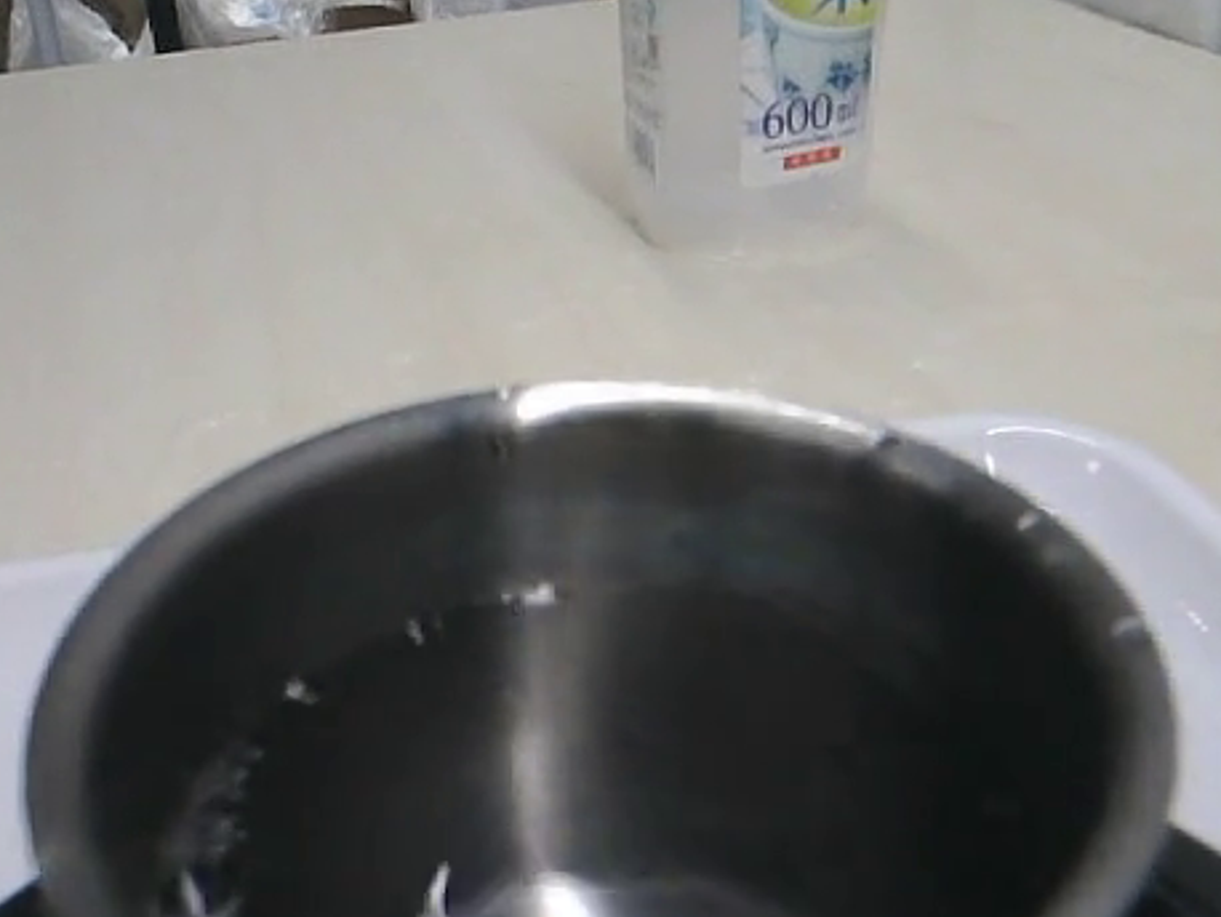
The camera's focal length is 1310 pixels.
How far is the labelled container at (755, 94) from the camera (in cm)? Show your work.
Actual span ≈ 6.7 cm
Edge pixels: (625, 110), (870, 110)
Apparent span = 870 − 625 = 245 px
Depth = focal length × actual span / apparent span = 1310 × 6.7 / 245 = 35.8 cm
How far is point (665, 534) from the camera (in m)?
0.127
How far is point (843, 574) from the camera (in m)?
0.120
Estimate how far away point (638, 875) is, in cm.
13.7
